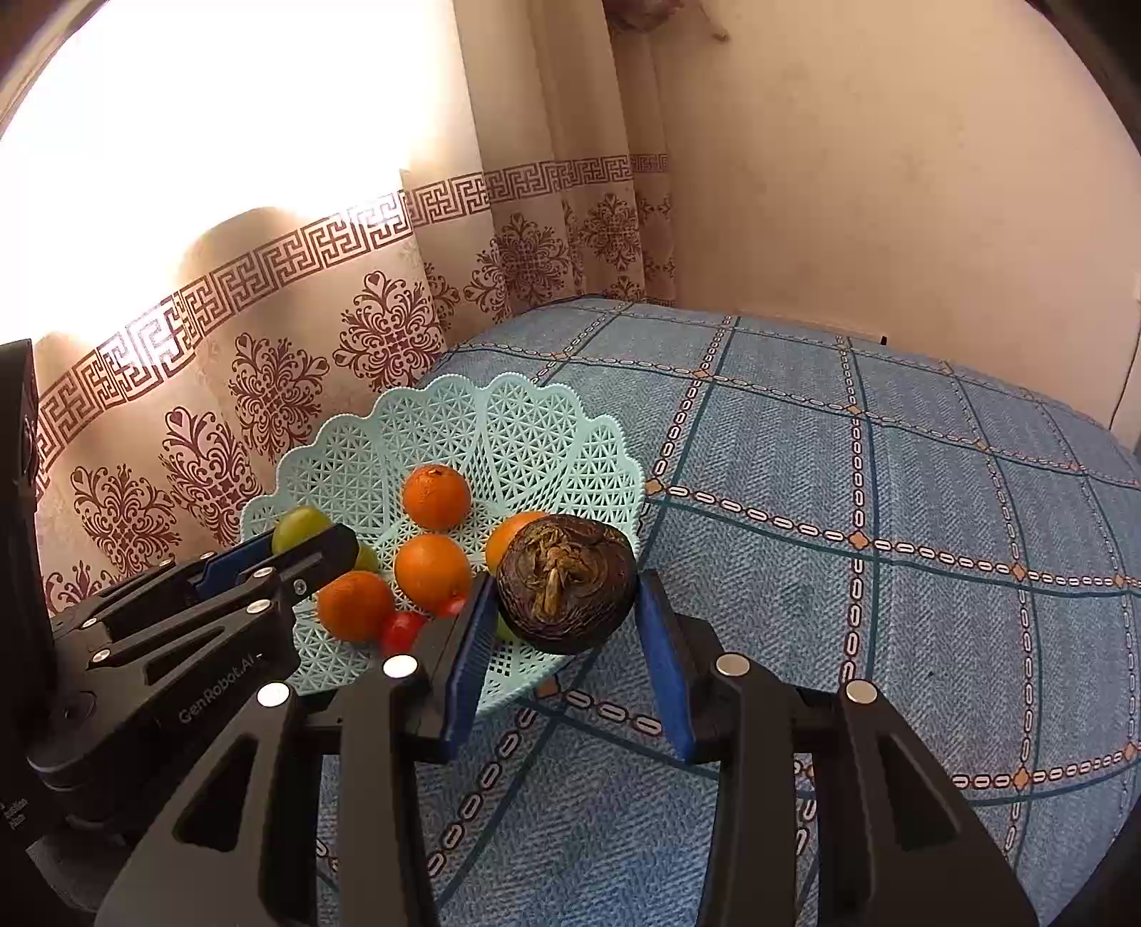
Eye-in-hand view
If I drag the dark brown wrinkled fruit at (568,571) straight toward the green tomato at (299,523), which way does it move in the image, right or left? Left
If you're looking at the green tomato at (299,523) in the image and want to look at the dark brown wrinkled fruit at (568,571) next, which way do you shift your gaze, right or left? Right
